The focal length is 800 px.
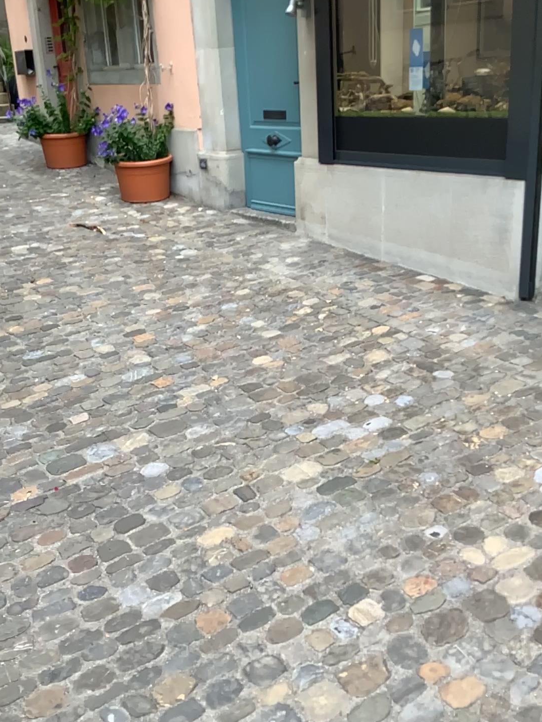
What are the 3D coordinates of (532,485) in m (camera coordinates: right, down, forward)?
(0.90, 0.43, 2.76)

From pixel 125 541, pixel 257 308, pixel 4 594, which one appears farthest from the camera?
pixel 257 308

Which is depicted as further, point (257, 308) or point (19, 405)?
point (257, 308)

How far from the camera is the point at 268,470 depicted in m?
2.94

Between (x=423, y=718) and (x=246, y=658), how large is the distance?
1.55 ft

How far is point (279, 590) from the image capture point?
2.33 metres

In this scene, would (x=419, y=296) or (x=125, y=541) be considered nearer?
(x=125, y=541)

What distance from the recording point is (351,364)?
12.3 feet

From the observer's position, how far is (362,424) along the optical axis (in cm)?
320

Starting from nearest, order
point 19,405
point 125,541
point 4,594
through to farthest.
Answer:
point 4,594
point 125,541
point 19,405

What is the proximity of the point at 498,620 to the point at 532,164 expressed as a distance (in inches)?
108

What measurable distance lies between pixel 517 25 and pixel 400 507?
271 cm

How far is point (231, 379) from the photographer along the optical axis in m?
3.65

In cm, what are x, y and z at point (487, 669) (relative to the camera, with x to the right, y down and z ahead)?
(54, 77, 202)

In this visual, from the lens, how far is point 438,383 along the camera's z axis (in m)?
3.51

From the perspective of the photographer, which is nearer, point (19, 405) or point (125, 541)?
point (125, 541)

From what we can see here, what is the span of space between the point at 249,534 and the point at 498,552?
78cm

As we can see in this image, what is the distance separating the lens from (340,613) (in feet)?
7.31

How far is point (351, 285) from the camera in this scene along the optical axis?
4.82m

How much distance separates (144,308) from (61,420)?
52.4 inches

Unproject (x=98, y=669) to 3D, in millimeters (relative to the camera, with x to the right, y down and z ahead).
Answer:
(-444, 797, 2073)

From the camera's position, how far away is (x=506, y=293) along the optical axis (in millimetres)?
4423

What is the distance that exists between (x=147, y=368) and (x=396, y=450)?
4.46 ft
